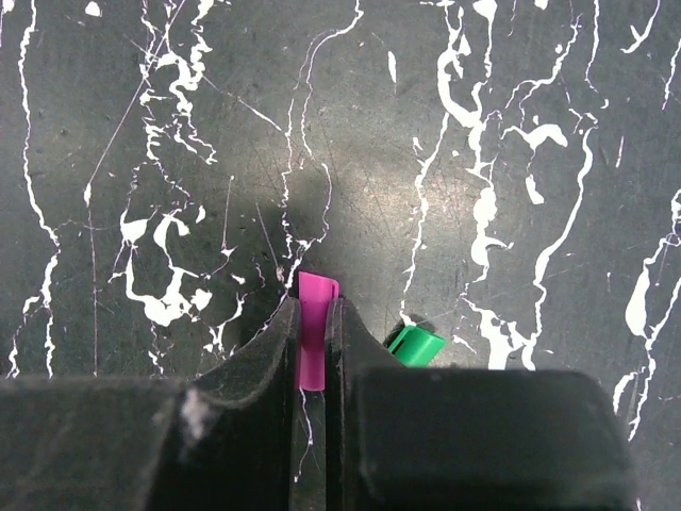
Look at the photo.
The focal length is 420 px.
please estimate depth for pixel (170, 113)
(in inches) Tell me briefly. 5.6 inches, roughly.
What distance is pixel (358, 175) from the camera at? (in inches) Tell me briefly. Its depth is about 5.9 inches.
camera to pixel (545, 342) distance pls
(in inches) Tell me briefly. Roughly 6.4 inches from the viewpoint.
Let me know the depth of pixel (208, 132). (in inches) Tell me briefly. I'd estimate 5.7 inches.
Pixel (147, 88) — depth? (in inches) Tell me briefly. I'd say 5.6 inches.
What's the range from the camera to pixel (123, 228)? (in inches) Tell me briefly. 5.8 inches from the camera.
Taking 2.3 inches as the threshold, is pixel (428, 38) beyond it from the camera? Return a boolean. true
